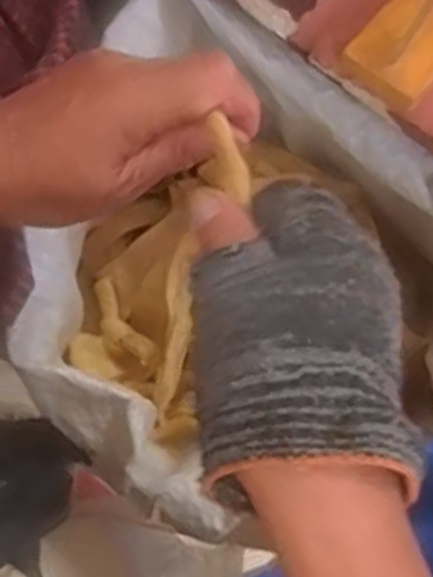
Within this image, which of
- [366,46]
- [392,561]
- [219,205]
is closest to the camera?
[392,561]

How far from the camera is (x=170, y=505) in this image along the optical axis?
1.679ft

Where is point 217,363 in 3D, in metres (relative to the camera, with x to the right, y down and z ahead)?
(0.000, 0.023, 0.270)

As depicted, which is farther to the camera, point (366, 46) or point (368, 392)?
point (366, 46)

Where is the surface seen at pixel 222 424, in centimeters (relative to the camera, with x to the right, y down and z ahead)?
(0.2, 4.1, 26.6)

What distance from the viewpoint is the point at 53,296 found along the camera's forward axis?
0.512 m

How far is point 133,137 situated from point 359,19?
7.18 inches

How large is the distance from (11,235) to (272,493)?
274mm

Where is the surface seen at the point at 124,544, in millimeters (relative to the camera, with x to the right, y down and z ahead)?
(-37, 104, 361)

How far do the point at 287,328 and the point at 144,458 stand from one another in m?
0.275

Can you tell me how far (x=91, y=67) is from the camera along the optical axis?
355 millimetres

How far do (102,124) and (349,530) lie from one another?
181mm

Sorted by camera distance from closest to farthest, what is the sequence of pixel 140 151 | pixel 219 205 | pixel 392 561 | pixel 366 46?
pixel 392 561, pixel 219 205, pixel 140 151, pixel 366 46

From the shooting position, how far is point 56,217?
1.213 feet

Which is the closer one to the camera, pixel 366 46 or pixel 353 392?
pixel 353 392

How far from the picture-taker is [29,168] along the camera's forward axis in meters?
0.352

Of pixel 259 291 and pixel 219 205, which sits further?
pixel 219 205

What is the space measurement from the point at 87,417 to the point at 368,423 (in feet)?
0.985

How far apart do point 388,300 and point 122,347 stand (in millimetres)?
344

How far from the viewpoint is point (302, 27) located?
0.484 meters

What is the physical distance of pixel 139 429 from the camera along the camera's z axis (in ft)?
1.677

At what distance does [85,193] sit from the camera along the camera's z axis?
14.22 inches

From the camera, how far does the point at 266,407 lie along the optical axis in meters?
0.259
